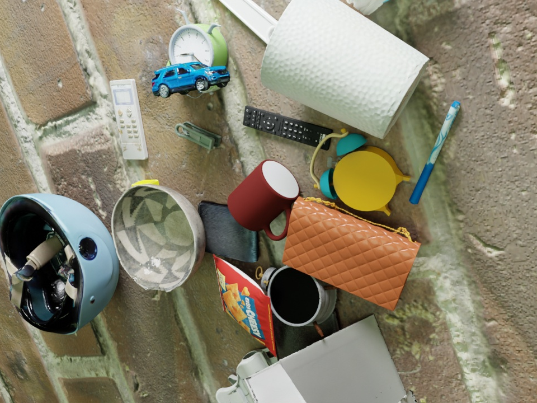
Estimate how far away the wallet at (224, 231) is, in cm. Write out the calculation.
Endpoints: (225, 204), (225, 258)
Physical span ≈ 8.7 cm
Span in the image = 258 - 204 = 54 px
Focal length ≈ 510 px
Distance = focal length * physical span / span in the image = 510 * 8.7 / 54 = 82.2 cm
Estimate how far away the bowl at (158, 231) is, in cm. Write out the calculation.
Endpoints: (156, 184), (157, 290)
Physical span ≈ 17.3 cm
Span in the image = sqrt((157 - 156)^2 + (290 - 184)^2) = 106 px
Distance = focal length * physical span / span in the image = 510 * 17.3 / 106 = 83.2 cm
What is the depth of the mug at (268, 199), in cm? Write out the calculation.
Endpoints: (280, 163), (251, 230)
Physical span ≈ 10.8 cm
Span in the image = sqrt((280 - 251)^2 + (230 - 163)^2) = 73 px
Distance = focal length * physical span / span in the image = 510 * 10.8 / 73 = 75.5 cm
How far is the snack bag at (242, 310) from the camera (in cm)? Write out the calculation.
Endpoints: (214, 255), (275, 356)
Physical span ≈ 19.2 cm
Span in the image = sqrt((275 - 214)^2 + (356 - 255)^2) = 118 px
Distance = focal length * physical span / span in the image = 510 * 19.2 / 118 = 83.0 cm
